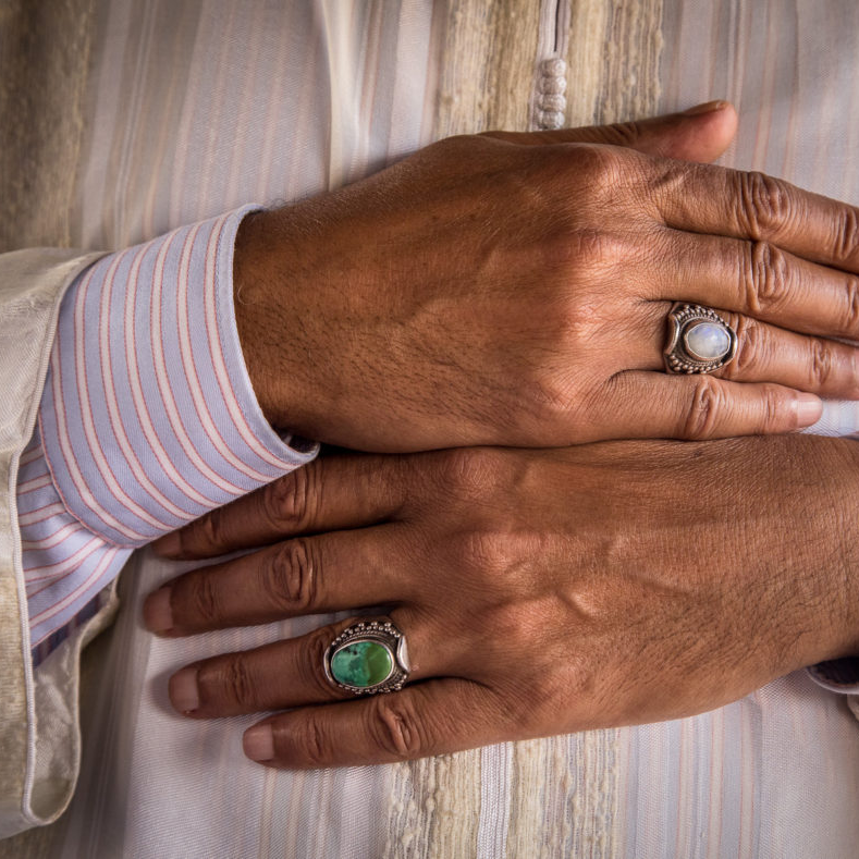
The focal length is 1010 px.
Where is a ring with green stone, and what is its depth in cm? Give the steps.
Pixel: (368, 658)
Opposite edges: (323, 667), (406, 650)
Apparent size = sqrt((406 - 323)**2 + (667 - 650)**2) = 85 px
Actual size ~ 2.2 cm
Depth = focal length * actual size / apparent size = 1010 * 2.2 / 85 = 26.1 cm
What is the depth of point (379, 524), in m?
0.276
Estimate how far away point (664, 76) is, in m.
0.298
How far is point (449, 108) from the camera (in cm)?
29.1
